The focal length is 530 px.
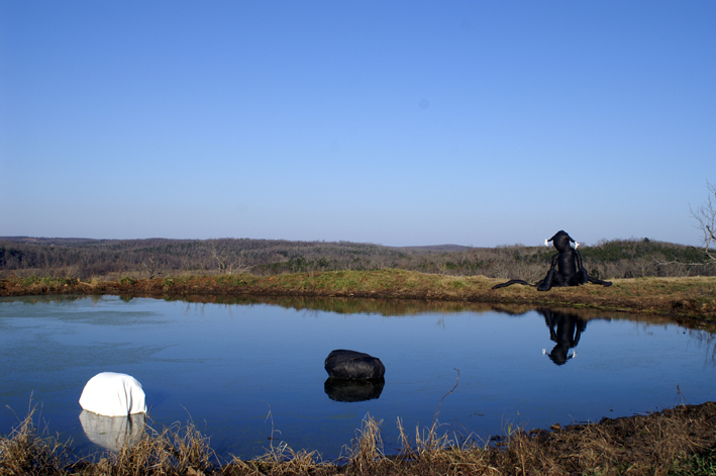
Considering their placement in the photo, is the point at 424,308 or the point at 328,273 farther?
the point at 328,273

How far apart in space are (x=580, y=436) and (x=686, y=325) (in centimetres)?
1076

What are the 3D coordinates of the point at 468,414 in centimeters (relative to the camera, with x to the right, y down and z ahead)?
(142, 228, 688)

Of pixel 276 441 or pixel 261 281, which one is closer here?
pixel 276 441

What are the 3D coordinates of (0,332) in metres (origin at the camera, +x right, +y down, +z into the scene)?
(-8.25, 2.19, 12.30)

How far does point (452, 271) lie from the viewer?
38062 millimetres

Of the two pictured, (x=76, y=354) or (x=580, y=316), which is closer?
(x=76, y=354)

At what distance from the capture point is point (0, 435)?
18.6 ft

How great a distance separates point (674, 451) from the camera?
464cm

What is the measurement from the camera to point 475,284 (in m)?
20.9

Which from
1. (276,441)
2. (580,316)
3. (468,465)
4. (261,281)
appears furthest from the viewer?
(261,281)

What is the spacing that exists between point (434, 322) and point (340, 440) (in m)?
9.08

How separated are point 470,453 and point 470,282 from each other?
55.1 ft

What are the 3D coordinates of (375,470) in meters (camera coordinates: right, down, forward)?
(0.15, 2.05, 4.71)

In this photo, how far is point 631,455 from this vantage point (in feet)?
15.7

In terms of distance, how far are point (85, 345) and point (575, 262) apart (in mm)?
12996

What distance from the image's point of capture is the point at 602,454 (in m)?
4.82

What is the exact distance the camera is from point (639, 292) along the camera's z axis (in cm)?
1784

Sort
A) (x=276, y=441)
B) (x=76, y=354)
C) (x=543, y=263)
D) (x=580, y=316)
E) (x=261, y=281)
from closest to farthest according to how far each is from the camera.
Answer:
(x=276, y=441)
(x=76, y=354)
(x=580, y=316)
(x=261, y=281)
(x=543, y=263)

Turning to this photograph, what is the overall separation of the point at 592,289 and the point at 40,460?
17842 millimetres

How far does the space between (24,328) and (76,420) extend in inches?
314

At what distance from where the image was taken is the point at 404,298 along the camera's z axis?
798 inches

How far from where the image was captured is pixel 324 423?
21.2 feet
